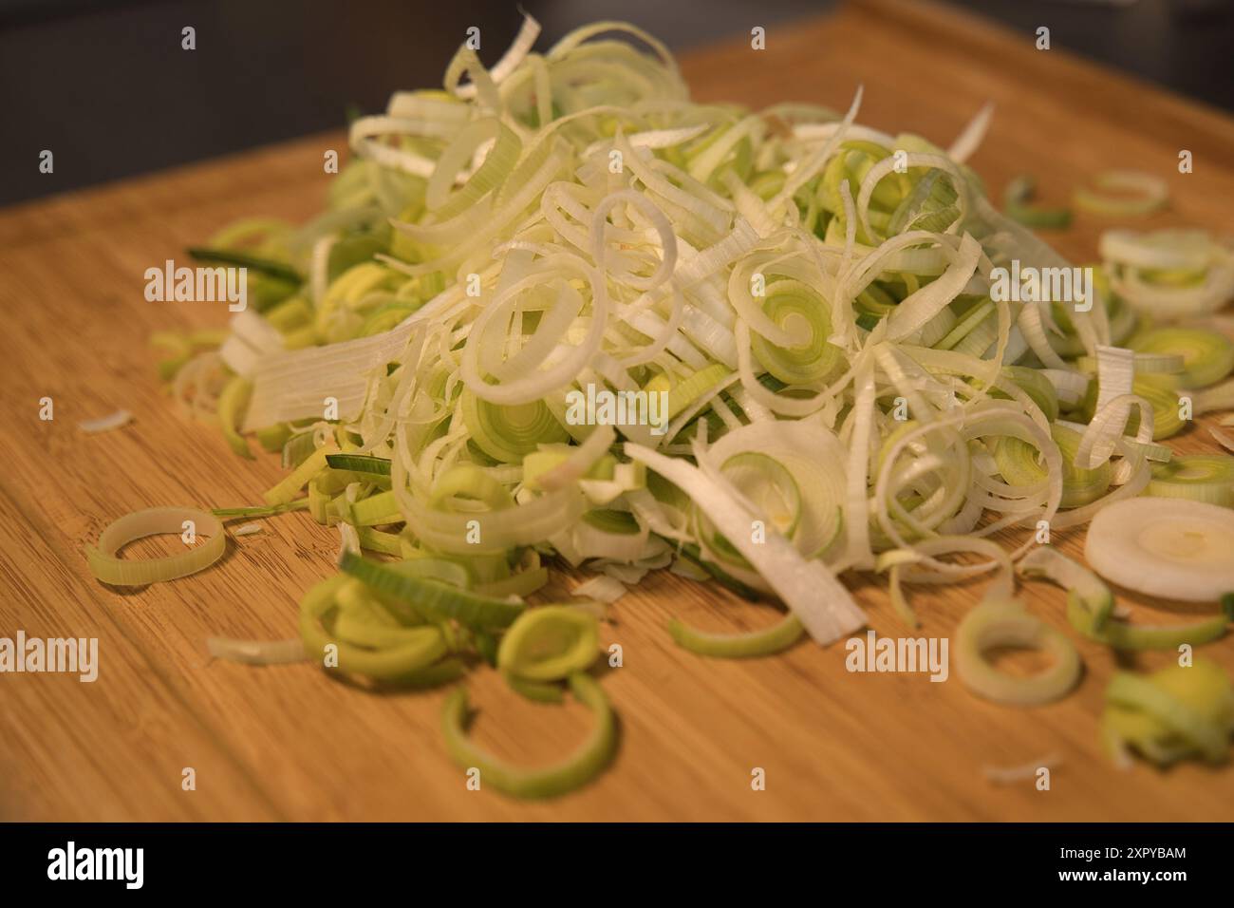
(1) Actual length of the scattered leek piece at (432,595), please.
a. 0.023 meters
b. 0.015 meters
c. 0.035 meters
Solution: c
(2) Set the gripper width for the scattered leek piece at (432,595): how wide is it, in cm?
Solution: 0.6 centimeters.
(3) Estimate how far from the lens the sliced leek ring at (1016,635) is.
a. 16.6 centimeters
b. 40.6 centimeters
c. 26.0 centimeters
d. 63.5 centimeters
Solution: b
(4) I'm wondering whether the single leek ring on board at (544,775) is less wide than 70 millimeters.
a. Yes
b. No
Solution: a
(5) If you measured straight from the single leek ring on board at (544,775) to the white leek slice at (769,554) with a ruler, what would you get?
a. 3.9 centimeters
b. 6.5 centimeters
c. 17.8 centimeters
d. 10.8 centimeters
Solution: b
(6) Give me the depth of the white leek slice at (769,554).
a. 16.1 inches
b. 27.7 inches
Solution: a
